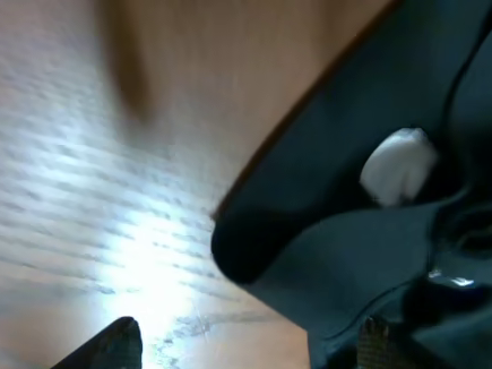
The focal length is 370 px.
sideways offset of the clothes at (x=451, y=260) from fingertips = Right by 99 millimetres.
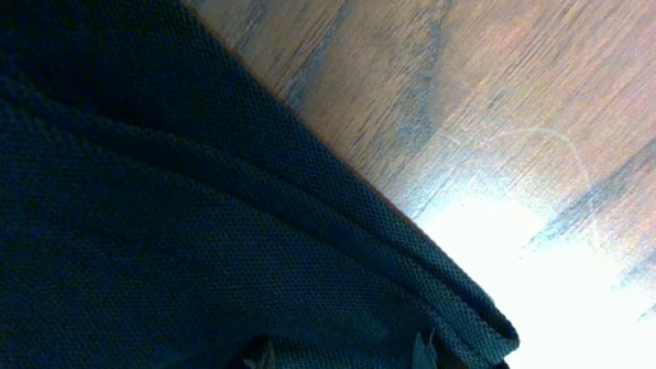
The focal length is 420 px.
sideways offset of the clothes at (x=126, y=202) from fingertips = Left by 43 millimetres.
